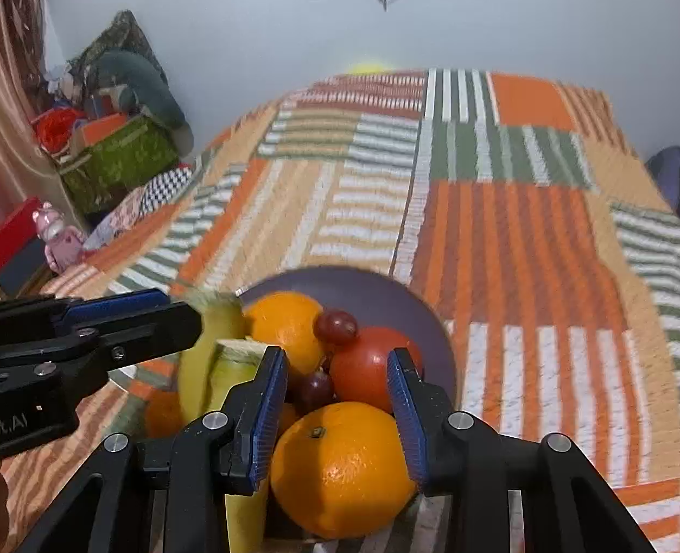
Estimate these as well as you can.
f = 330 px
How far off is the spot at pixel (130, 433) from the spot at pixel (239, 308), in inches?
Around 5.5 inches.

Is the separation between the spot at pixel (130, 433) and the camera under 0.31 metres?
Yes.

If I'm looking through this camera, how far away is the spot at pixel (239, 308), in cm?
Approximately 17.2 centimetres.

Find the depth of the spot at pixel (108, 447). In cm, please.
The spot at pixel (108, 447) sits about 5.9 centimetres away.

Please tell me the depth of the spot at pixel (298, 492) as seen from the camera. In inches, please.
Roughly 4.6 inches.

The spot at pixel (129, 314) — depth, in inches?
Maybe 3.9 inches.

